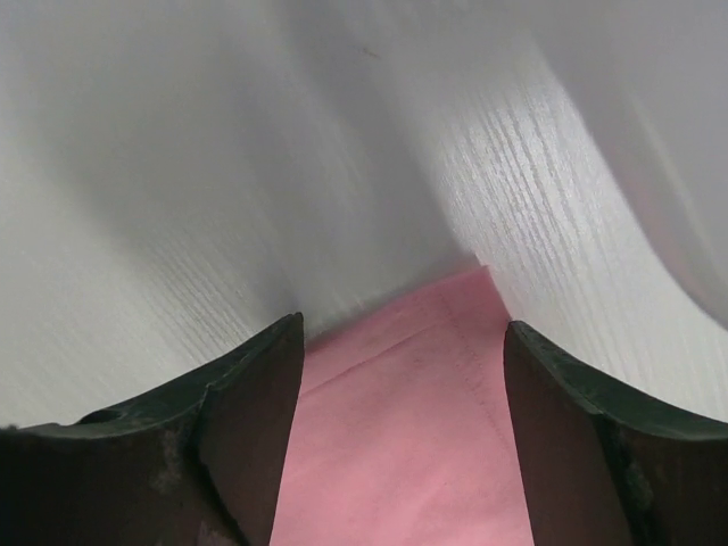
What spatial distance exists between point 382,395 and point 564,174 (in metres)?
0.092

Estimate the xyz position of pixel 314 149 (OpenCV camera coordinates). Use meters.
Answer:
(-0.013, -0.033, 0.135)

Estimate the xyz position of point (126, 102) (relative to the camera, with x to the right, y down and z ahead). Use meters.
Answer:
(-0.059, -0.043, 0.130)

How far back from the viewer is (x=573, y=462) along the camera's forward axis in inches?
3.41

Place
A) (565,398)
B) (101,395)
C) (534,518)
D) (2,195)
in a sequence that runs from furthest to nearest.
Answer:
(101,395) → (2,195) → (534,518) → (565,398)

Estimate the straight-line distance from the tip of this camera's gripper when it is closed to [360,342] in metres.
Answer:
0.017

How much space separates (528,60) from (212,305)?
11.4 centimetres

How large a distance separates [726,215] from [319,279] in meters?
0.132

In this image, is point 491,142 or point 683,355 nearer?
point 491,142

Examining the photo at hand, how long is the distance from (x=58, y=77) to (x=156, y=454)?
0.104 meters

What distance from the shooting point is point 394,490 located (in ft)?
0.598

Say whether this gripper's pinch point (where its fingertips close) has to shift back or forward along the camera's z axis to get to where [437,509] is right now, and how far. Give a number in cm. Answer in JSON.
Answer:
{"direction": "forward", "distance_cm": 3.8}

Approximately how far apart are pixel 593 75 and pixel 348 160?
72 millimetres

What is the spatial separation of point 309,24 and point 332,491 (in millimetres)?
153

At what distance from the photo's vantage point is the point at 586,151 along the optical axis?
0.138 metres

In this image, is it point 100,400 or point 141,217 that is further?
point 100,400

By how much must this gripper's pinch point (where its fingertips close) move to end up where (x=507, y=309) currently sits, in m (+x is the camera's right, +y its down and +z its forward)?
(0.035, -0.005, 0.007)

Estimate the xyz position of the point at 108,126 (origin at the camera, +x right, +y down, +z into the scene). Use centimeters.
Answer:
(-6.5, -3.7, 13.2)

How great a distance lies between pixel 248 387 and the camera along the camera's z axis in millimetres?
103

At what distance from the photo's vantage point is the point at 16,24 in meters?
0.123

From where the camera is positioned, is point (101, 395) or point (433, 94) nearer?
point (433, 94)

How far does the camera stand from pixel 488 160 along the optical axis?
138 millimetres

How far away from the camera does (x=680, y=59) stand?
129mm

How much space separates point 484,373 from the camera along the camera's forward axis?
0.165m

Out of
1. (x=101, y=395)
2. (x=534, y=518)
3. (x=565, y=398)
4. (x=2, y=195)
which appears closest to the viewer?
(x=565, y=398)

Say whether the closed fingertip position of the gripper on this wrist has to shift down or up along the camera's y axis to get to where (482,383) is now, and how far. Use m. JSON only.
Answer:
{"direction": "down", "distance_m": 0.021}

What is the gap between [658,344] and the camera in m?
0.164
